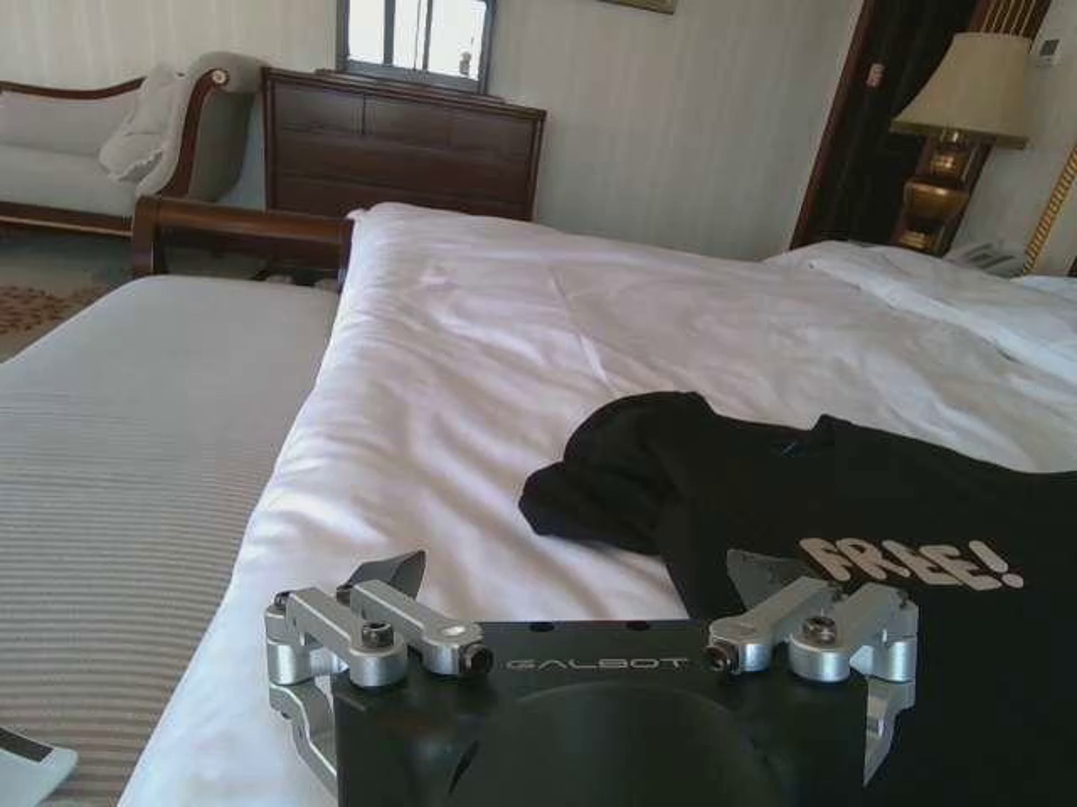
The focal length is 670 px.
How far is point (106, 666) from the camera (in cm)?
51.0
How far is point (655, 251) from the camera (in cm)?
151.3
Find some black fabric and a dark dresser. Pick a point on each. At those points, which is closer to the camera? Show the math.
Black fabric: pixel (675, 479), depth ≈ 49.2 cm
Dark dresser: pixel (354, 143), depth ≈ 276.1 cm
Depths: 49.2 < 276.1
Closer to the camera: black fabric
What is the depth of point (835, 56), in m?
3.367
